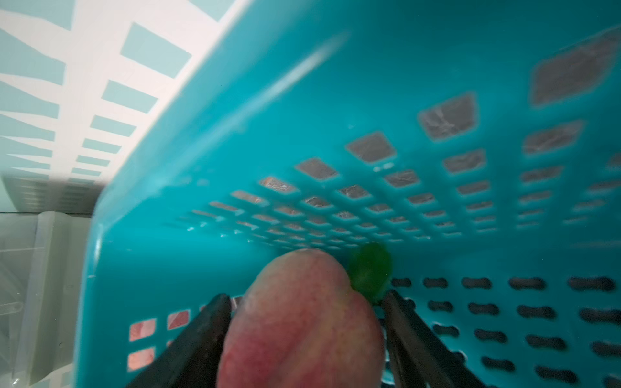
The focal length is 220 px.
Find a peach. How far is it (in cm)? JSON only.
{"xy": [305, 337], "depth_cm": 7.3}
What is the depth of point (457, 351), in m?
0.092
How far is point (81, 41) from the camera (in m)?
0.129
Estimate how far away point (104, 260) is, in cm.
9.1
